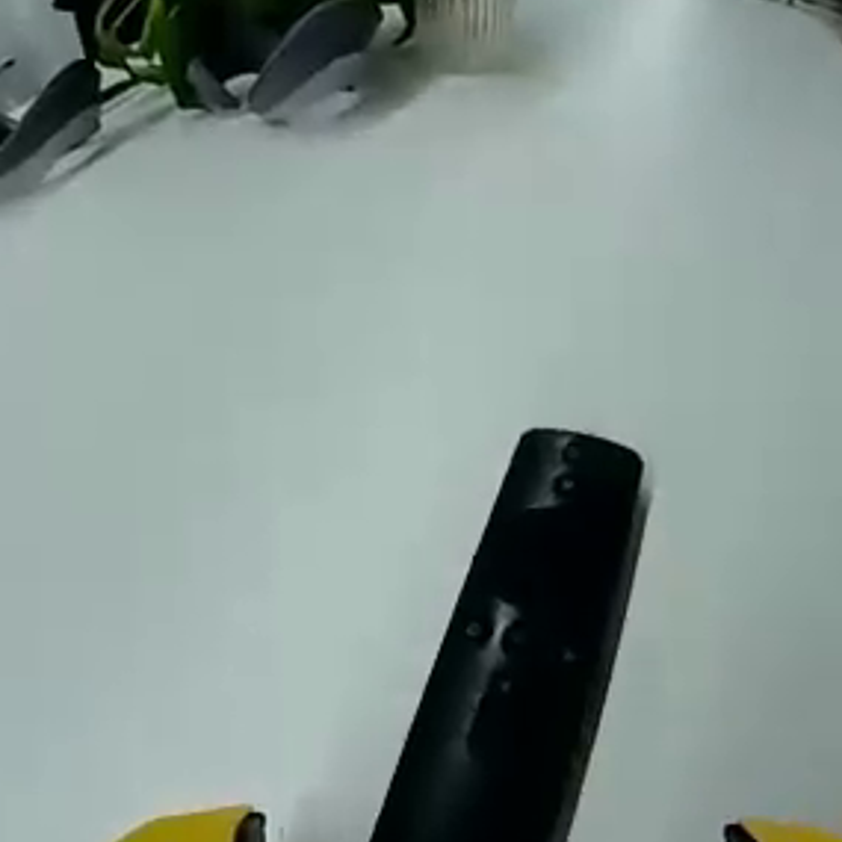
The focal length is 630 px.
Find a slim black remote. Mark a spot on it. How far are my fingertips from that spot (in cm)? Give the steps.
Where the fingertips would meet: pixel (493, 755), depth ≈ 12.4 cm
Slim black remote: pixel (497, 713), depth ≈ 13.5 cm
Ahead = object depth - fingertip depth = 13.5 - 12.4 = 1.1 cm
Right of the fingertips ≈ 0.1 cm
Down from the fingertips ≈ -0.6 cm
Straight-line distance = sqrt(ahead^2 + right^2 + down^2) = sqrt(1.1^2 + 0.1^2 + (-0.6)^2) = 1.3 cm
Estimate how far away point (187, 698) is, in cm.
14.6
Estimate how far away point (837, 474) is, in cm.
18.9
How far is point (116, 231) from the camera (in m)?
0.277
